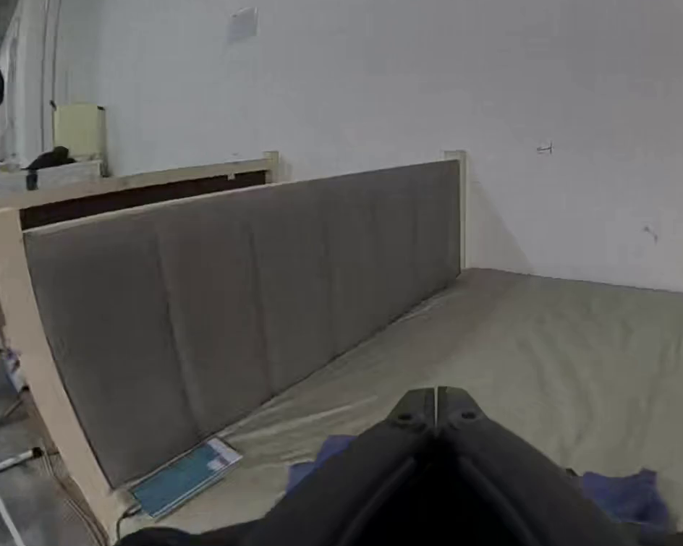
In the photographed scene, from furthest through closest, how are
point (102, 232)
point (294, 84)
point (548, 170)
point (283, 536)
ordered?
point (294, 84), point (548, 170), point (102, 232), point (283, 536)

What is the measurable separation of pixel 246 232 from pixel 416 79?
929 millimetres

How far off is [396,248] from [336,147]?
2.444 ft

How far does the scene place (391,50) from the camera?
1265mm

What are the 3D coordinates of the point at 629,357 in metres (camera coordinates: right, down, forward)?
(0.546, 0.184, 0.656)

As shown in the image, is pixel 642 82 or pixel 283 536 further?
pixel 642 82

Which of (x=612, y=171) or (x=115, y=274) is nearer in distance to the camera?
(x=115, y=274)

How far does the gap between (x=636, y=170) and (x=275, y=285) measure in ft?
3.167

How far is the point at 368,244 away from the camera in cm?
85.6

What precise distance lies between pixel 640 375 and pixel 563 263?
1.877ft

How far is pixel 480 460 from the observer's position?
77mm

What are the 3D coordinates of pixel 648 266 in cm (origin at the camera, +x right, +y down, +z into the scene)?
(85.4, 0.3, 93.5)

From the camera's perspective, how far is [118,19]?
264.9cm

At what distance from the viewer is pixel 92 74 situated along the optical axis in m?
3.157

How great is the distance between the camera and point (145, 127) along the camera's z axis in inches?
100.50

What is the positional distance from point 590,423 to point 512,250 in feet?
2.506

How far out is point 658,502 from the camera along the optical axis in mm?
343

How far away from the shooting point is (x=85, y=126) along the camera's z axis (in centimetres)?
277.0

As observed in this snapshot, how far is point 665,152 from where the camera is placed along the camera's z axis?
81.6cm

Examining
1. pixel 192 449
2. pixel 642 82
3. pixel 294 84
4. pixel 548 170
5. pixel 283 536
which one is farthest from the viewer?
pixel 294 84

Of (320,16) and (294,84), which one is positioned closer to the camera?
(320,16)

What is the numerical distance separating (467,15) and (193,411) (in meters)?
1.257

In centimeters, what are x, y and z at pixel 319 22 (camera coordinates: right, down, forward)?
(-12.7, -97.0, 142.2)
